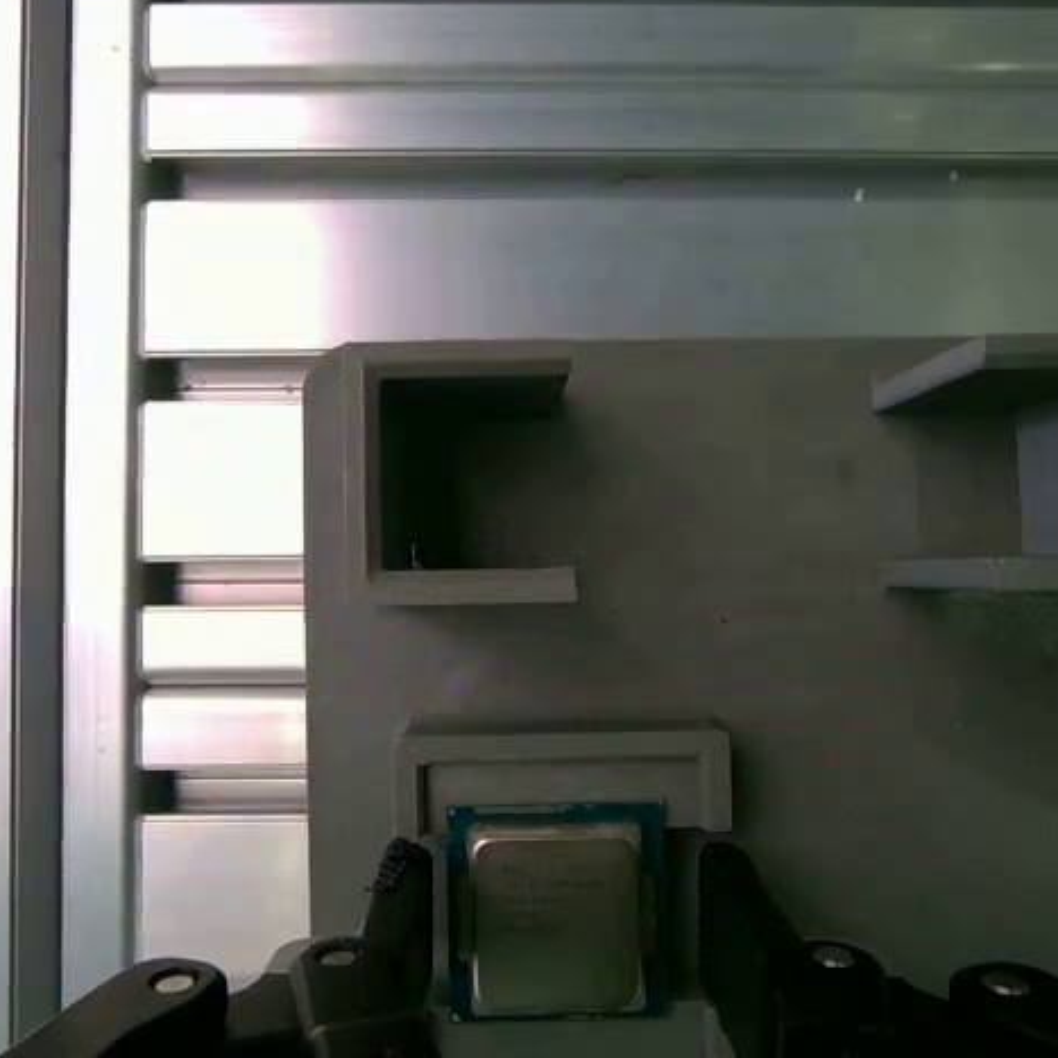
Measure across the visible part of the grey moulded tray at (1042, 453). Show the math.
True size ≈ 3.8 cm
Opposite edges: (1040, 339), (1046, 590)
Size in pixels = sqrt((1046 - 1040)^2 + (590 - 339)^2) = 251 px
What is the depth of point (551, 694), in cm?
16.7
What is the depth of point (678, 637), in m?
0.167
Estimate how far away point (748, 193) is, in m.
0.180
